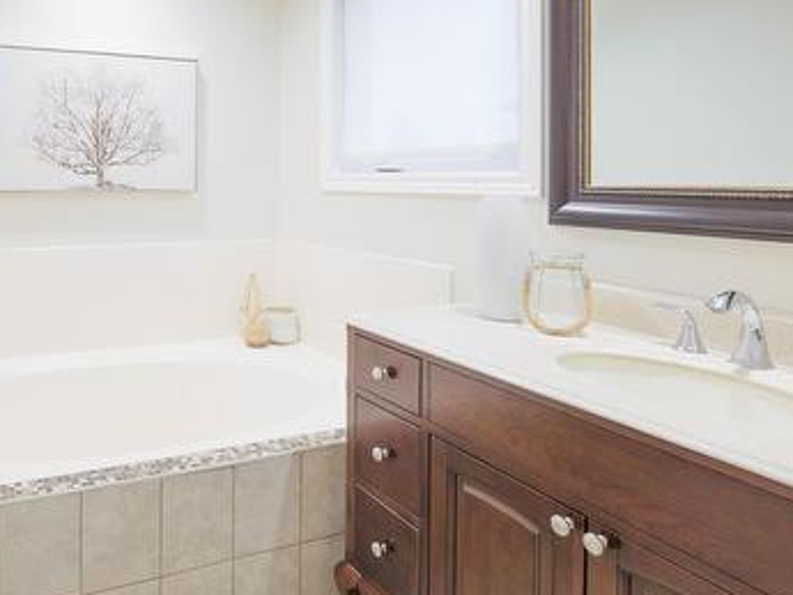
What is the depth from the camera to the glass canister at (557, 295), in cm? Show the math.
Edge pixels: (557, 254), (557, 336)
Real size across the line of sight: about 18.6 cm
Size in pixels = 336 - 254 = 82 px
Focal length: about 740 px
Distance = focal length * real size / size in pixels = 740 * 18.6 / 82 = 167.9 cm
